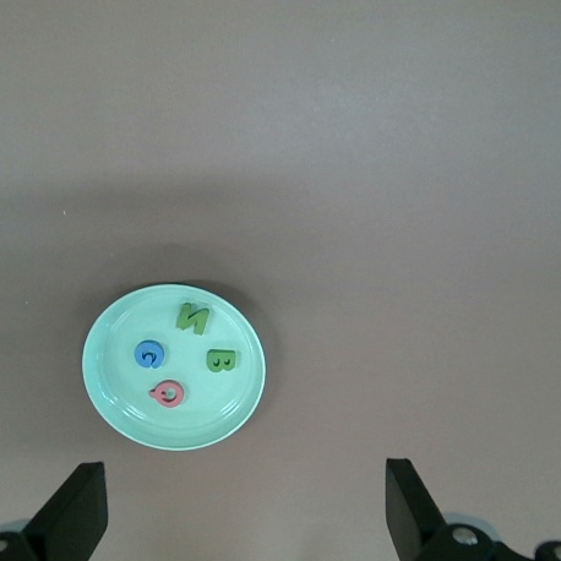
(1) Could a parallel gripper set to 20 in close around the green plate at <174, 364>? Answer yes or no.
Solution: yes
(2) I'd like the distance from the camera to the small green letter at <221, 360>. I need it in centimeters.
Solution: about 53.4 cm
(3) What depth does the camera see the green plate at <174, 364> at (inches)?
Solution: about 21.2 in
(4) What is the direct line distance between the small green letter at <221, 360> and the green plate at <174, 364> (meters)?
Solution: about 0.054 m
